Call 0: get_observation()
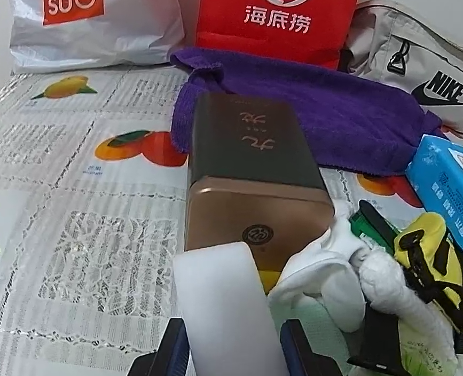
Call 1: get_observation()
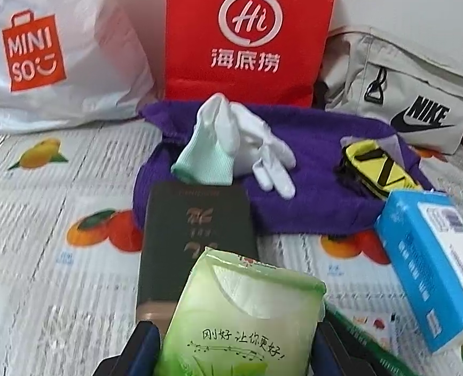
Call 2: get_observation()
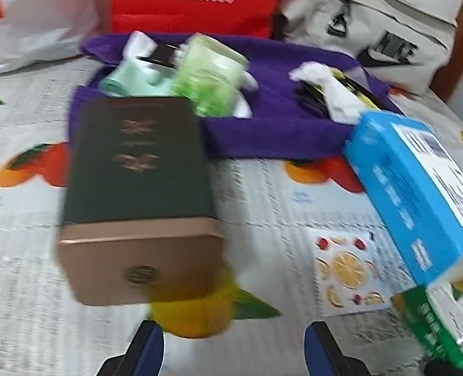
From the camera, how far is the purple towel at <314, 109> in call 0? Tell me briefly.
It's about 40.4 centimetres away.
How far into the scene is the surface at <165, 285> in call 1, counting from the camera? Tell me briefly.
18.4 centimetres.
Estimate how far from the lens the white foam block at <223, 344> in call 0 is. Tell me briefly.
9.6 centimetres.
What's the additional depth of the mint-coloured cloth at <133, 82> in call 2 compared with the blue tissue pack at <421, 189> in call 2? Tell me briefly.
By about 5.1 centimetres.
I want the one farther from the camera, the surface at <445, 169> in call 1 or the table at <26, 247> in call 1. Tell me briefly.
The surface at <445, 169> in call 1, by depth.
